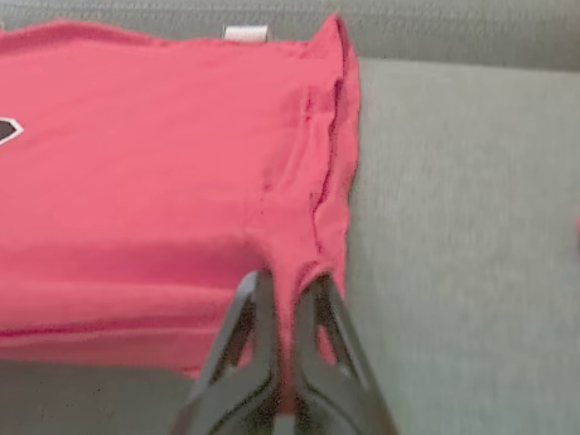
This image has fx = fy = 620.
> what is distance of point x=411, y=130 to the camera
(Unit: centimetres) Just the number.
28.3
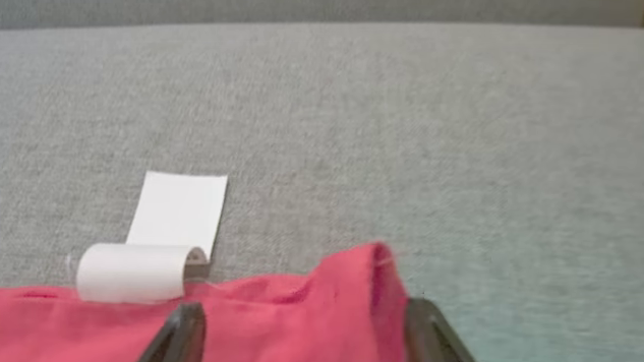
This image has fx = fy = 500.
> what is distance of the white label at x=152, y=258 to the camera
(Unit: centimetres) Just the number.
12.4
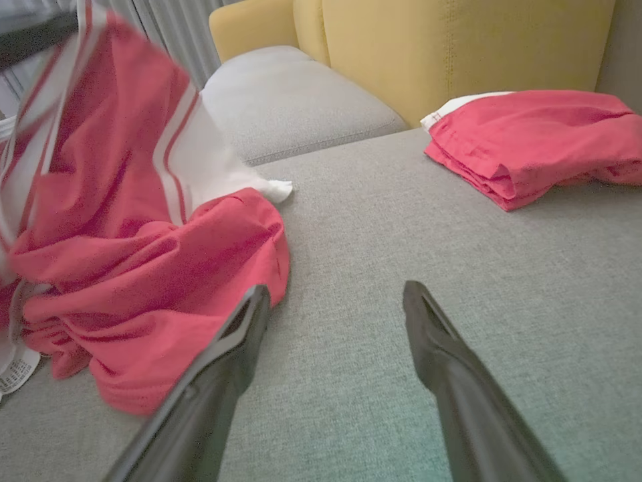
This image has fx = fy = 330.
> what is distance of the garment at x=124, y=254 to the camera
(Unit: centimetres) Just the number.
18.2
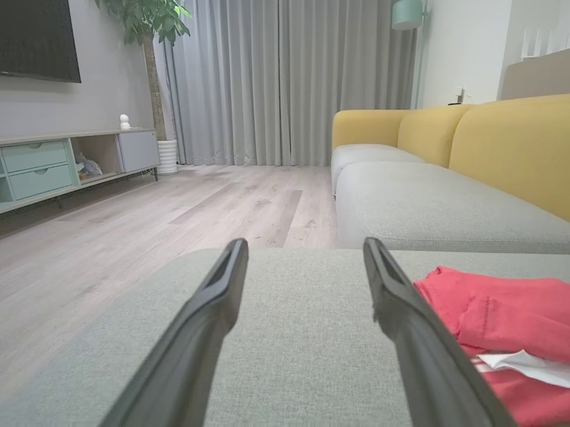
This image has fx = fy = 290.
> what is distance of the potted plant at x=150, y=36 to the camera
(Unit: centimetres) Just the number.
291.6
